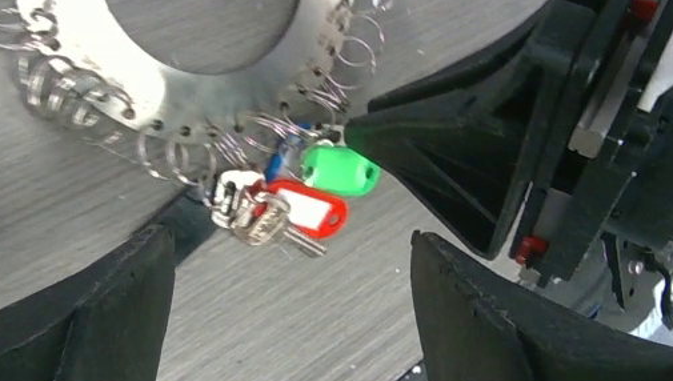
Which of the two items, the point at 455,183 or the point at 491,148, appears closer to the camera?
the point at 491,148

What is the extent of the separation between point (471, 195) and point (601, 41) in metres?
0.079

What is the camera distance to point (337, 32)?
0.257m

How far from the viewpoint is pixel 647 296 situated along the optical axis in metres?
0.452

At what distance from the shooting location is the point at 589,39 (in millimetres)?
141

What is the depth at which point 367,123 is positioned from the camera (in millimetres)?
231

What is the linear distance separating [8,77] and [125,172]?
51mm

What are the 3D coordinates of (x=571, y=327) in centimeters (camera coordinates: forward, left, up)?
(8.4, -3.3, -1.9)

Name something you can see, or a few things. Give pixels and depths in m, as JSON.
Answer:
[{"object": "keys", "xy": [261, 208], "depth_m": 0.244}, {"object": "red tag", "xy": [312, 208], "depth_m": 0.255}]

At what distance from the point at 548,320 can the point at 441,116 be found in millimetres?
115

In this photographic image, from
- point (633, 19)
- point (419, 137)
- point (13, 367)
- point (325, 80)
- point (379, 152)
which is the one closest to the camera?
point (13, 367)

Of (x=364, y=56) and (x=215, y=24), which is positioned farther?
(x=364, y=56)

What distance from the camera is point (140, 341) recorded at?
11.4 centimetres

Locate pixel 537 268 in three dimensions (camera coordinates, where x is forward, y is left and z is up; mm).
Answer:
(199, -67, -26)

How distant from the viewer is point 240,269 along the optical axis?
9.75 inches

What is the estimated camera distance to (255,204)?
0.242 metres

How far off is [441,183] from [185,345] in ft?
0.405

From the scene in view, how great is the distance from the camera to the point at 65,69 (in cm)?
19.2
